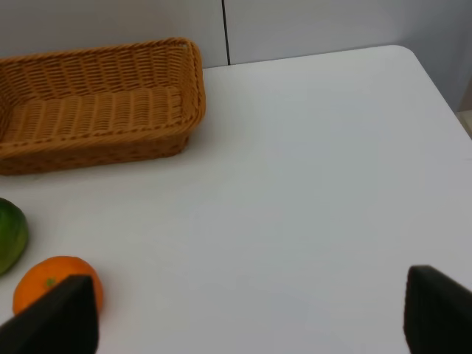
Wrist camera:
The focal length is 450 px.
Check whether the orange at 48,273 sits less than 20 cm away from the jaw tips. Nope
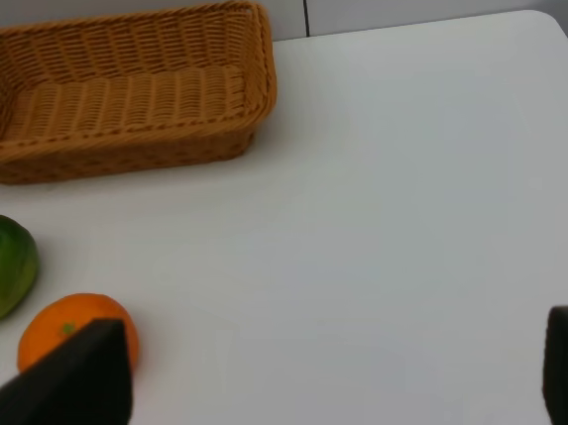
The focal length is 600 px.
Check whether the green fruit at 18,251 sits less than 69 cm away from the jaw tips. Yep
